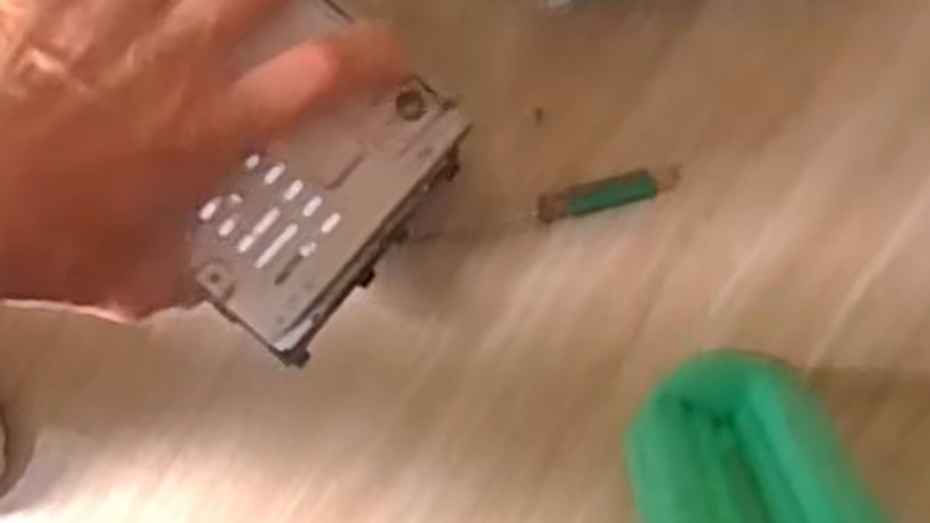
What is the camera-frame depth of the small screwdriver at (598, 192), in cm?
59.7
